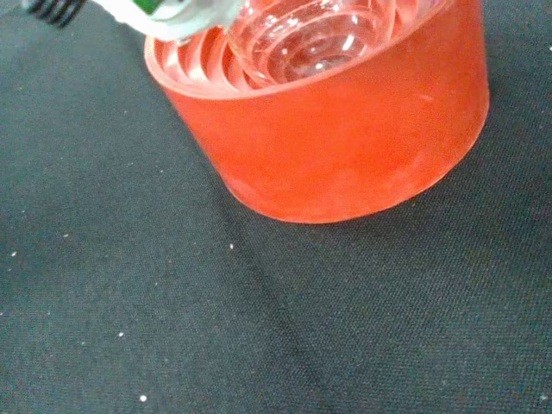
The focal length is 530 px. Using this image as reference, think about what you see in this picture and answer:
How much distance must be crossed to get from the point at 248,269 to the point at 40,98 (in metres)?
0.18

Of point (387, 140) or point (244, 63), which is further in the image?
point (244, 63)

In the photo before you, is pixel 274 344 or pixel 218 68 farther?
pixel 218 68

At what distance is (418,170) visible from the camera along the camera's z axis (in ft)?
0.47

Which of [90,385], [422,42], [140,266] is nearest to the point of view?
[422,42]

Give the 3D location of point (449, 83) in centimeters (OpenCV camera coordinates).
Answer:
(4.3, -3.1, 13.2)

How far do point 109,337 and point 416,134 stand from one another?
0.10 m

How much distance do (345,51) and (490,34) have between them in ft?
0.20

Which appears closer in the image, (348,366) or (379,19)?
(348,366)

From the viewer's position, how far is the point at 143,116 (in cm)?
22.6

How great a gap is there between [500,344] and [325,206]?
56mm

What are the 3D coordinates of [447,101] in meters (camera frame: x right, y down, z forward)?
(0.043, -0.027, 0.135)

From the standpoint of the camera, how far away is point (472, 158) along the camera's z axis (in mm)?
152

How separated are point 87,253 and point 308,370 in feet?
0.31

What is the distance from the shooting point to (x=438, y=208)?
14.5 centimetres

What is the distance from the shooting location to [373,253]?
14.3 cm

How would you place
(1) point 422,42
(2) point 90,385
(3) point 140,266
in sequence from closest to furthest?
(1) point 422,42, (2) point 90,385, (3) point 140,266

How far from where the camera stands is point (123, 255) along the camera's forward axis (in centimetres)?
17.6

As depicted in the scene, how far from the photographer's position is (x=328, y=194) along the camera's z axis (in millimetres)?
144

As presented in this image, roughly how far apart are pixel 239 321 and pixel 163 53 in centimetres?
8.2

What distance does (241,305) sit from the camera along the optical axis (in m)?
0.15

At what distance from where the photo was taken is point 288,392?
12.7 cm

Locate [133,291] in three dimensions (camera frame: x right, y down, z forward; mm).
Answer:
(-45, 26, 164)
